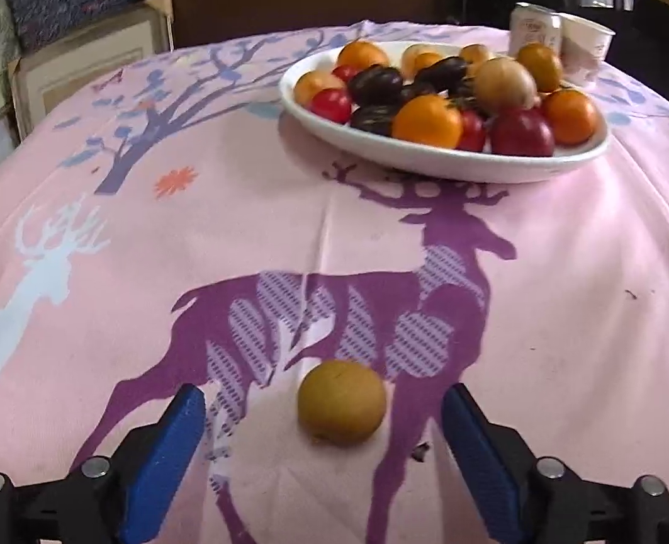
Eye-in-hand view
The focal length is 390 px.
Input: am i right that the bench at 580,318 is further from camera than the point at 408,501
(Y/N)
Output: Y
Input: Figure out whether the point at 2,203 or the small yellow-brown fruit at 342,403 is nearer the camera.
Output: the small yellow-brown fruit at 342,403
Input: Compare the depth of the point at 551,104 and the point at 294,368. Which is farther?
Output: the point at 551,104
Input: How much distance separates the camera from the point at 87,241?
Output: approx. 20.7 centimetres
